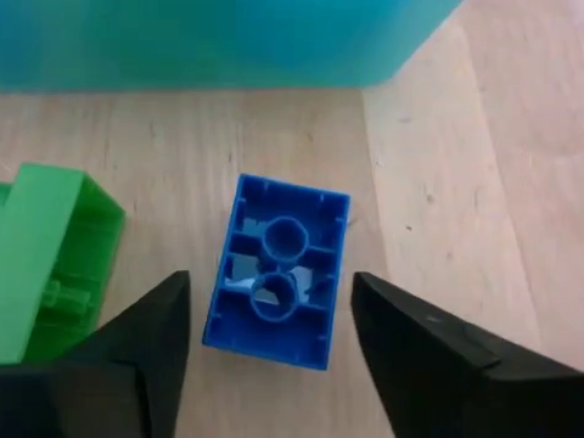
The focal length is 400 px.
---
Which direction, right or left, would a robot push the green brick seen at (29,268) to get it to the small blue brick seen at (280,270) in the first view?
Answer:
right
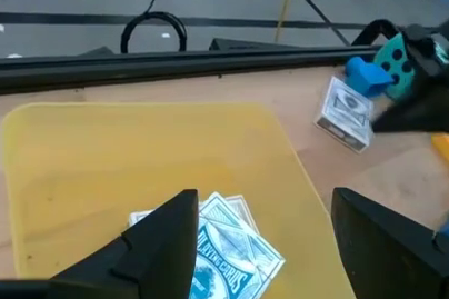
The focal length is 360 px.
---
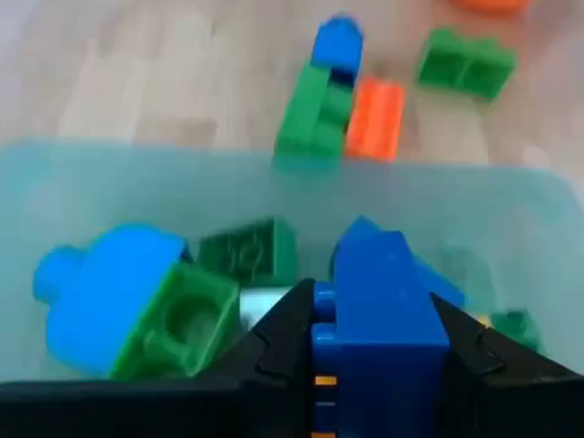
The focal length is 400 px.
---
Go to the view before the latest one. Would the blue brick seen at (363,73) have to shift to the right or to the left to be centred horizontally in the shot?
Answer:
left
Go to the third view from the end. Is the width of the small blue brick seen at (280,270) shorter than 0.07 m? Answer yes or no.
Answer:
yes
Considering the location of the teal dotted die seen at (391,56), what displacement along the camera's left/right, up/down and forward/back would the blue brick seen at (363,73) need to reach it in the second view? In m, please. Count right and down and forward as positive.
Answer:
(0.056, -0.033, 0.039)
